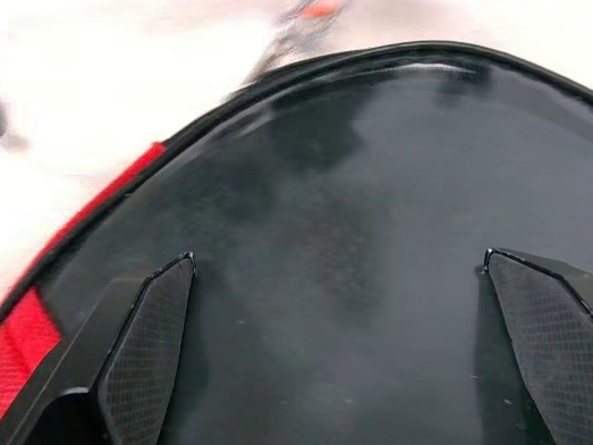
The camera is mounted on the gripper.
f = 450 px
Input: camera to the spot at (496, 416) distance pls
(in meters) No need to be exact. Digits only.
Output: 0.09
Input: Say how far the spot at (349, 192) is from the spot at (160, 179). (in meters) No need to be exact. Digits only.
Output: 0.05
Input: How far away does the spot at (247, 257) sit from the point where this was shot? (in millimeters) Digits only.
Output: 108
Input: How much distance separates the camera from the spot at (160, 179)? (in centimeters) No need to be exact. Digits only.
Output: 11
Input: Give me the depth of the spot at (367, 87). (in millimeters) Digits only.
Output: 135
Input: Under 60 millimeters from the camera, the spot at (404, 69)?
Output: No.
